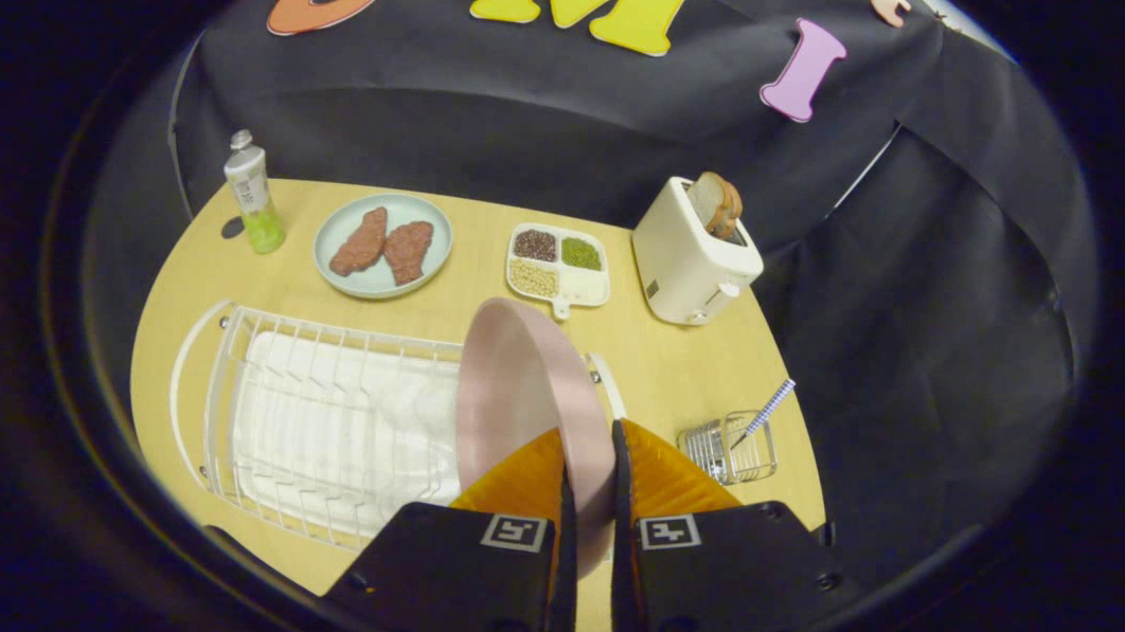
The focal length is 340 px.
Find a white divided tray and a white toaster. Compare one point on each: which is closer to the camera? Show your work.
White divided tray: pixel (558, 267), depth ≈ 52.7 cm
White toaster: pixel (691, 267), depth ≈ 45.8 cm
Depths: 45.8 < 52.7
Closer: white toaster
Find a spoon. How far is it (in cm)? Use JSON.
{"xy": [766, 412], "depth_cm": 33.2}
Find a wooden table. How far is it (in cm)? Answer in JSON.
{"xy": [674, 367], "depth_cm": 49.5}
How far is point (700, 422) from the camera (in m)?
0.440
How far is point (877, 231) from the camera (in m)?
0.678
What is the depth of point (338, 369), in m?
0.291
